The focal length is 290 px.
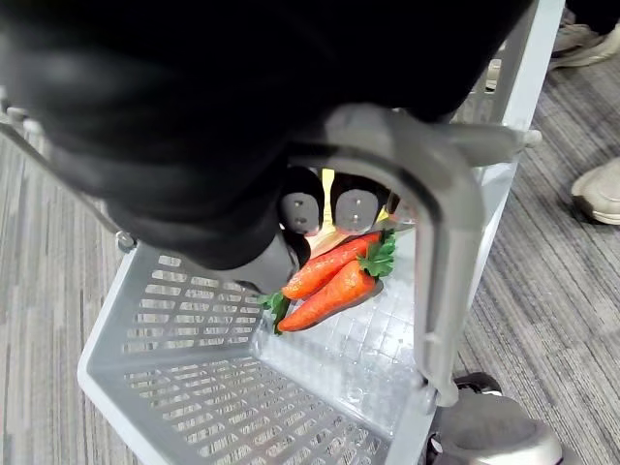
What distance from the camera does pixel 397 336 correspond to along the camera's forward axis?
364mm

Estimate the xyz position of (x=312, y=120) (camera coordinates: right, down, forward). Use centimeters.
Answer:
(0.2, -2.5, 5.8)

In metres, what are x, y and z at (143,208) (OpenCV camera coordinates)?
(-0.034, -0.007, 0.062)

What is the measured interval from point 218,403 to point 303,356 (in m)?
0.142

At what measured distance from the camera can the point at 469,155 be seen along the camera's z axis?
0.205ft

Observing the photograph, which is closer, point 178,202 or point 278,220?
point 178,202

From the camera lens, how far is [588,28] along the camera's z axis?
0.546 m

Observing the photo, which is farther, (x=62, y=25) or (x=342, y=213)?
(x=342, y=213)

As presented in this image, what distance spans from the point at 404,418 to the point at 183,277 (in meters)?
0.252

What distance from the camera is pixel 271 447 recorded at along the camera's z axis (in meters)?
0.262

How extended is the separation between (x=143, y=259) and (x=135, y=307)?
5.2 centimetres

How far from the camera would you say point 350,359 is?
14.66 inches

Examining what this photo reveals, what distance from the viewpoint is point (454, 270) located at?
0.075 m

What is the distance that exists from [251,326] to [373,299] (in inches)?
6.70

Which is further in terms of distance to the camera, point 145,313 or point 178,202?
point 145,313

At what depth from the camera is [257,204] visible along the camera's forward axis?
6.8 cm

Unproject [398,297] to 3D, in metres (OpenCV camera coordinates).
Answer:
(0.125, 0.071, 0.379)

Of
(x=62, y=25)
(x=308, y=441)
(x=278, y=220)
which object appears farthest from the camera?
(x=308, y=441)

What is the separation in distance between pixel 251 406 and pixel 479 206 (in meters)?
0.295

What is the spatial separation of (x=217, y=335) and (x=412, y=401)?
25.9 cm

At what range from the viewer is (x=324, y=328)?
396 mm

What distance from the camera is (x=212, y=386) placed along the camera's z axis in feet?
0.966

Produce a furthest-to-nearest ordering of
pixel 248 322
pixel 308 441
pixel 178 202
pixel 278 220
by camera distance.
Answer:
pixel 248 322 → pixel 308 441 → pixel 278 220 → pixel 178 202
